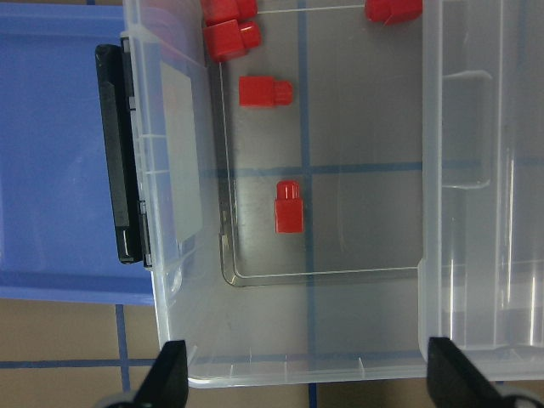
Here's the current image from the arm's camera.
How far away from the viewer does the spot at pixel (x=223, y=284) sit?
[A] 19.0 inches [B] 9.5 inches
[A]
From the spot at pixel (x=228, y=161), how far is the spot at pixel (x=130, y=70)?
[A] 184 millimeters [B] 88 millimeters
[A]
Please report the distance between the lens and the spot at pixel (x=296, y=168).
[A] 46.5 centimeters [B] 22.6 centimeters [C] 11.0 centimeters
[A]
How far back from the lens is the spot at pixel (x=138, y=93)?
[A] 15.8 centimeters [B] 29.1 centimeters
[B]
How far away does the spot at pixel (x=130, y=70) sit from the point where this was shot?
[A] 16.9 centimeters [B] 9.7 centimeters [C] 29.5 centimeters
[C]
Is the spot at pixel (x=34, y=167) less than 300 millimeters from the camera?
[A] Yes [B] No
[B]
